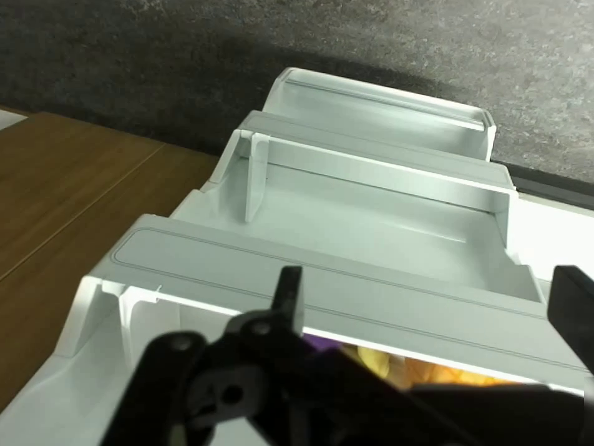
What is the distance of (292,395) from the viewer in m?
0.096

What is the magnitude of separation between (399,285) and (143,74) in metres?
1.255

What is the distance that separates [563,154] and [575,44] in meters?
0.273

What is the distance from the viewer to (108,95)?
57.36 inches

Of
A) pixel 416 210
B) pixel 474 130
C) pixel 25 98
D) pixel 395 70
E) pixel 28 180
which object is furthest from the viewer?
pixel 25 98

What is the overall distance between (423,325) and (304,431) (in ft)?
0.832

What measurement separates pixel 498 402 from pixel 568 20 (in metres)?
1.221

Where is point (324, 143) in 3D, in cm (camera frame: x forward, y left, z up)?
(63.6, -3.9, 11.0)

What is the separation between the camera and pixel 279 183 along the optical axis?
762 millimetres

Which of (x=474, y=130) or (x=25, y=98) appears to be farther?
(x=25, y=98)

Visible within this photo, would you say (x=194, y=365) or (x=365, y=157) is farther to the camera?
(x=365, y=157)

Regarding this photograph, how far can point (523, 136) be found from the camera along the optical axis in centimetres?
116.8

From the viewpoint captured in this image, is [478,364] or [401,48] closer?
[478,364]

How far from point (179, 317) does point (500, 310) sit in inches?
11.34

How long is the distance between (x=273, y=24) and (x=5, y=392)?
1012 mm

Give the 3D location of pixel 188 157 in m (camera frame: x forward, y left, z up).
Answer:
(1.296, 0.296, 0.180)

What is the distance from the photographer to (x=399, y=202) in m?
0.726

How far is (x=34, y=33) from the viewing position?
141.5cm

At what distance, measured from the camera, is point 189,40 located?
1309 mm

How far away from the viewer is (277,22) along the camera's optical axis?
48.09 inches

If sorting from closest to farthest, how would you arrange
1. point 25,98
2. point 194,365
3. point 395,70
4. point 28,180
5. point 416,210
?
point 194,365
point 416,210
point 28,180
point 395,70
point 25,98

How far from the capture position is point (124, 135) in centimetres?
136.2

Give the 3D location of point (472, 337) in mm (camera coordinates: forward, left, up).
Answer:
(329, -130, -85)
